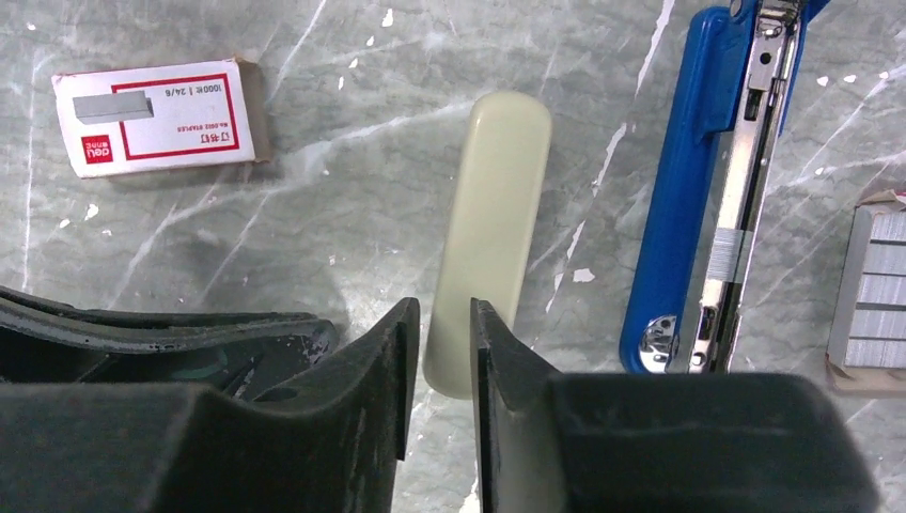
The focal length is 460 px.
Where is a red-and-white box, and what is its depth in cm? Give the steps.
Location: (199, 127)
Edge pixels: (61, 127), (263, 107)
Span in pixels = √((263 - 61)² + (127 - 107)²) = 203 px
Actual span ≈ 7.2 cm
Depth = focal length · actual span / span in pixels = 460 · 7.2 / 203 = 16.3 cm
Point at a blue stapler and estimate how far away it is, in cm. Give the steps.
Location: (747, 36)
Edge pixels: (659, 167), (762, 195)
Span in pixels = √((762 - 659)² + (195 - 167)²) = 107 px
Actual span ≈ 3.8 cm
Depth = focal length · actual span / span in pixels = 460 · 3.8 / 107 = 16.3 cm
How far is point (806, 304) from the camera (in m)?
0.20
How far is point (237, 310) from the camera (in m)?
0.20
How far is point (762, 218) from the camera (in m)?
0.19
